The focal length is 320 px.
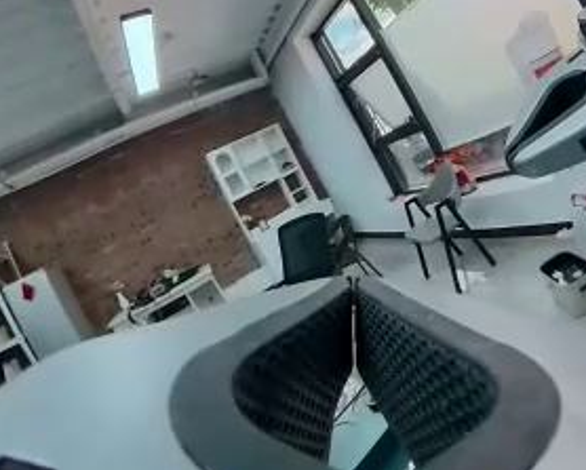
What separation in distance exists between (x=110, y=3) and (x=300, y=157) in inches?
128.03

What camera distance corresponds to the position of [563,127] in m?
0.168

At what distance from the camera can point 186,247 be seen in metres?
4.230

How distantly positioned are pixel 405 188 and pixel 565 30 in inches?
105.16

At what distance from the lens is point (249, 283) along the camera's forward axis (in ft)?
14.758

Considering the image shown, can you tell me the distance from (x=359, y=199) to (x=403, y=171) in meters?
0.769

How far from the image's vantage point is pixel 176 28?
101.69 inches

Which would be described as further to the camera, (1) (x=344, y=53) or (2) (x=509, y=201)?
(1) (x=344, y=53)

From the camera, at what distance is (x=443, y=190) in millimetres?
2242

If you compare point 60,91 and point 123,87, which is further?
point 123,87

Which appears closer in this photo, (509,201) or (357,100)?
(509,201)

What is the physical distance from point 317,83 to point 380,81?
82.1 centimetres

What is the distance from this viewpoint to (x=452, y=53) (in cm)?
215.0

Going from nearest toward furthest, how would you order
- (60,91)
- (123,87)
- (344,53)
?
1. (60,91)
2. (123,87)
3. (344,53)

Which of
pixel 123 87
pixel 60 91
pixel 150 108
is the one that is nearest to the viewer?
pixel 60 91

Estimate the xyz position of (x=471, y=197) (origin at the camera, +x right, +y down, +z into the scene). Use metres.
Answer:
(1.546, -0.258, 2.535)

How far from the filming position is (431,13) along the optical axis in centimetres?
204.8

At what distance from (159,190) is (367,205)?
2.722m

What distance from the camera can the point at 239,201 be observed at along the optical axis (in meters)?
4.335

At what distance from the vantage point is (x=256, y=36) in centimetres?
353.7

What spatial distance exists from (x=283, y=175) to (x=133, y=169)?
196.5 cm

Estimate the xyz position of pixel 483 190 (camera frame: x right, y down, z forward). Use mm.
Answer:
(1647, -301, 2475)

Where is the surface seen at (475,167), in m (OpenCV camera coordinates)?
(1.764, -0.570, 2.744)
